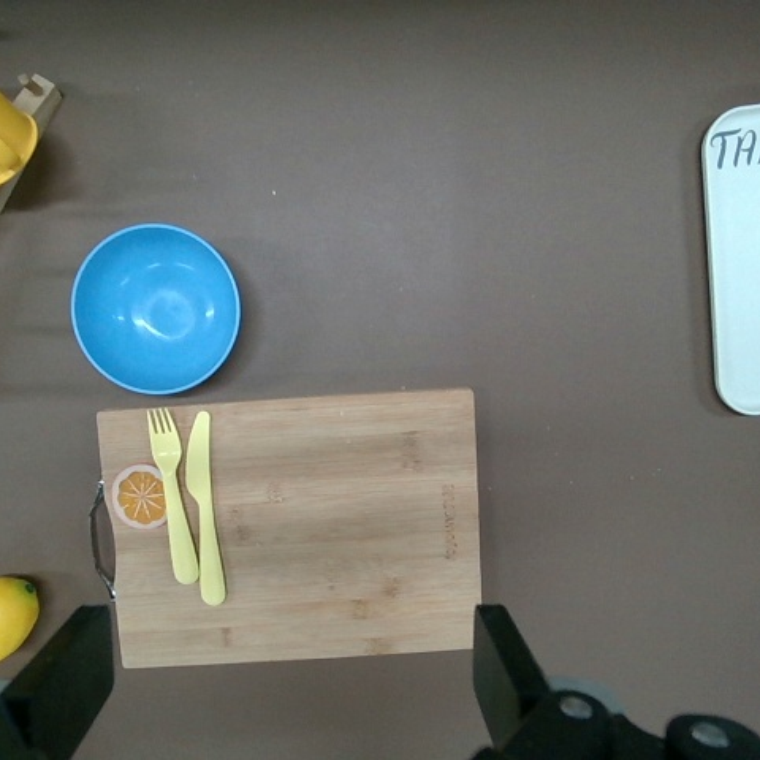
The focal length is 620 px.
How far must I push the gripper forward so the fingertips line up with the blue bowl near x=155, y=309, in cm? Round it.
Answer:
About 37 centimeters.
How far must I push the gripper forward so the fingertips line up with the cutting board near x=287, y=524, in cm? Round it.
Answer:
About 37 centimeters.
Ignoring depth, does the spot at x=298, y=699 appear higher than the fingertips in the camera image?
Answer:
No.
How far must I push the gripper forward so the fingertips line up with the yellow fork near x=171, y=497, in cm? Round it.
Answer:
About 37 centimeters.
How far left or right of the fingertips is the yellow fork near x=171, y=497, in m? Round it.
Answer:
Left: 0.13 meters.
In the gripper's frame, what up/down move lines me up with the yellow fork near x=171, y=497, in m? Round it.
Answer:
Down: 0.07 meters.
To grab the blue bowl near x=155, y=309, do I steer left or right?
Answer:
Left.
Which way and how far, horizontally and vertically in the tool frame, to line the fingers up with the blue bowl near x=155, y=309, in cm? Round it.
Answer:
Left: 14 centimeters, up: 10 centimeters.
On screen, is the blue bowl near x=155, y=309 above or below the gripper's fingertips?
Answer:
Above.
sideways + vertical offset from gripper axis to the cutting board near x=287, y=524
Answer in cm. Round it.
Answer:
Left: 3 centimeters, down: 9 centimeters.
